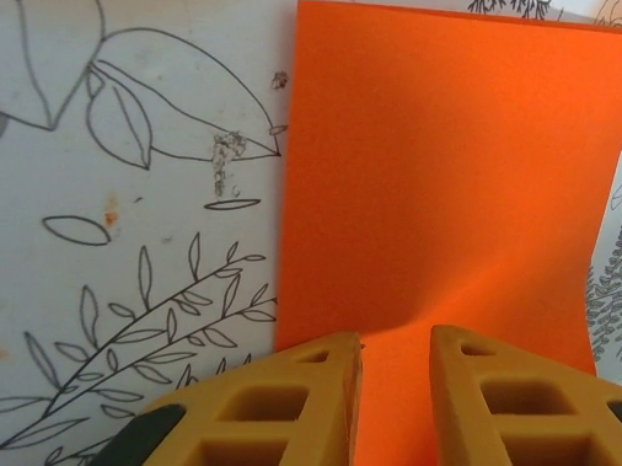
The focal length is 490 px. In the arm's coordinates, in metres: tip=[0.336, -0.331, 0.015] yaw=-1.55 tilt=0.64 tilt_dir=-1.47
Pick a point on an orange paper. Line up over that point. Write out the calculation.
Orange paper: at (456, 137)
Spot straight below the gripper: (385, 342)
Gap right in the image ≈ 0.016 m
Gap up in the image ≈ 0.041 m
Image right, in the arm's axes = (cos(yaw), sin(yaw)) = (cos(-1.55), sin(-1.55)) = (0.021, -1.000)
Image up, in the arm's axes = (-sin(yaw), cos(yaw)) = (1.000, 0.021)
Move = gap right × image right + gap up × image up = 0.016 × (0.021, -1.000) + 0.041 × (1.000, 0.021) = (0.041, -0.015) m
Goal = tip + move = (0.336, -0.331) + (0.041, -0.015) = (0.377, -0.346) m
Length of the move = √(0.041² + (-0.015)²) = 0.044 m
Lined up before the move (within 0.02 m)? 0.044 ≥ 0.02, so no
